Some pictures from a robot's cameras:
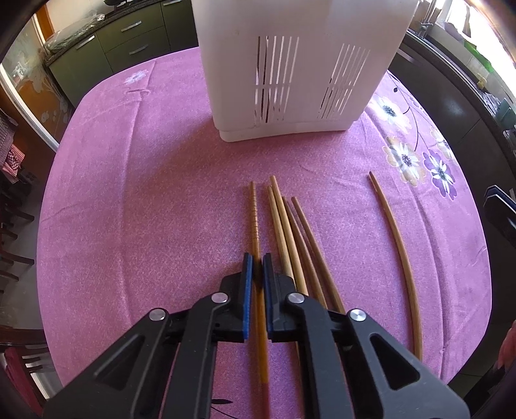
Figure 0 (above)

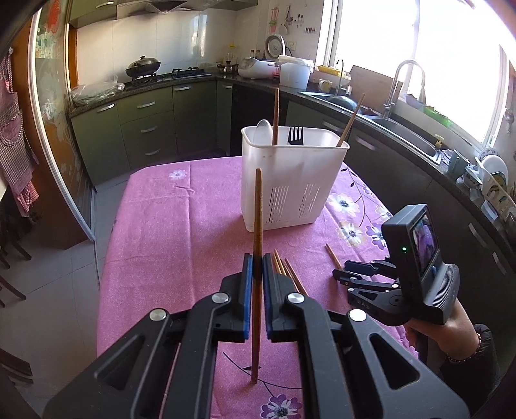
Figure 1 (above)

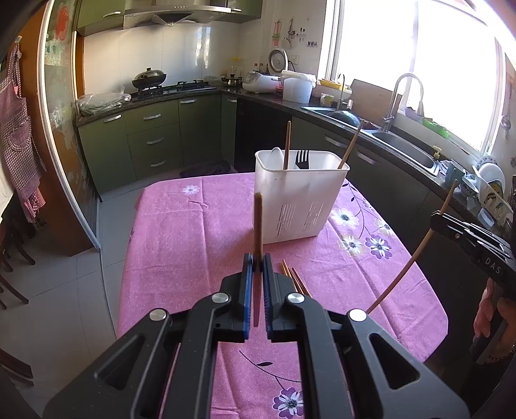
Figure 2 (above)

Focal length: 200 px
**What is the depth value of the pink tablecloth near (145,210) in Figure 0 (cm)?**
Maybe 14.0 cm.

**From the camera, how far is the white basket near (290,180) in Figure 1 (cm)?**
Close to 26.0 cm.

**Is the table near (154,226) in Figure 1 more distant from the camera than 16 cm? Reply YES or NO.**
YES

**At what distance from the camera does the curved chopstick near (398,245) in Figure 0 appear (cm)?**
About 13.2 cm from the camera.

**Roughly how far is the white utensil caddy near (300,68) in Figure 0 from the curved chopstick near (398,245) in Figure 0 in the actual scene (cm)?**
Around 15.3 cm, point to point.

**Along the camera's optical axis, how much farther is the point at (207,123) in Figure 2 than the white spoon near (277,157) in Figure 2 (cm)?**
133.1 cm.

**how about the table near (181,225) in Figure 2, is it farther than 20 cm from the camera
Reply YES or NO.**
YES

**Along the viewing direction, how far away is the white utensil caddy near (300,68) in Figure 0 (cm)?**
Roughly 9.8 cm.

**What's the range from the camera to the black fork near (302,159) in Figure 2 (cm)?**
The camera is 31.8 cm from the black fork near (302,159) in Figure 2.

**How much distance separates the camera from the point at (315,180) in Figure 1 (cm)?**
Depth: 27.1 cm.

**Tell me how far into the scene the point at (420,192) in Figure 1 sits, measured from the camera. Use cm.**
It's roughly 55.9 cm from the lens.

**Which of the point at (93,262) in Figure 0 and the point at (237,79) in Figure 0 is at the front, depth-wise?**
The point at (237,79) in Figure 0 is nearer the lens.

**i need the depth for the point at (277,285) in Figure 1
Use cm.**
Roughly 8.9 cm.

